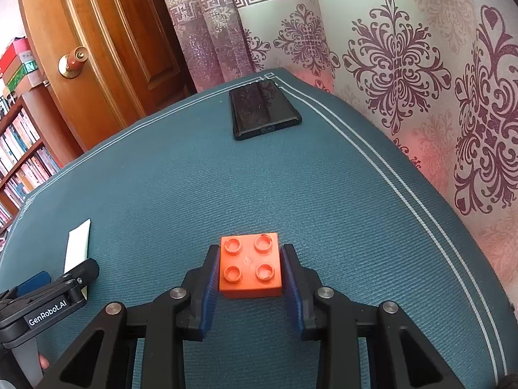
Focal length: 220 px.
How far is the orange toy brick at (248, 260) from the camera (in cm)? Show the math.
Actual span ≈ 3.4 cm
Edges: (247, 234), (251, 297)
Span in the image = sqrt((251 - 247)^2 + (297 - 234)^2) = 63 px
Depth = focal length * actual span / span in the image = 220 * 3.4 / 63 = 11.9 cm
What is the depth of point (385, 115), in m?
0.174
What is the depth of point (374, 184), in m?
0.144
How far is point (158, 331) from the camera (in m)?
0.054
